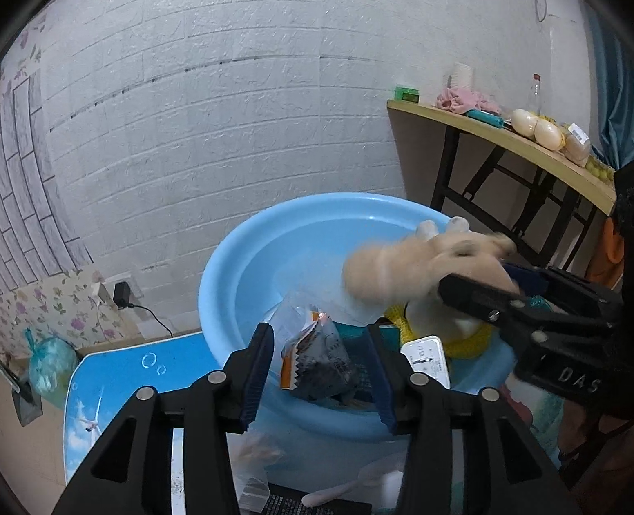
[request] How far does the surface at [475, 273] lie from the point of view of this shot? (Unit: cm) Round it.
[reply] Approximately 12 centimeters.
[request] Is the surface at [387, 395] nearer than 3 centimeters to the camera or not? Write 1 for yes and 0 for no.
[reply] 0
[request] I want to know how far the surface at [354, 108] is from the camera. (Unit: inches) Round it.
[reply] Its depth is about 22 inches.
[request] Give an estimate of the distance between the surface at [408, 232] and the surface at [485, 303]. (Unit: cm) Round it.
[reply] Straight line: 18 centimeters.
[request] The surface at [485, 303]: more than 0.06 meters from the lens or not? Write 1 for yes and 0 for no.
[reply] 1
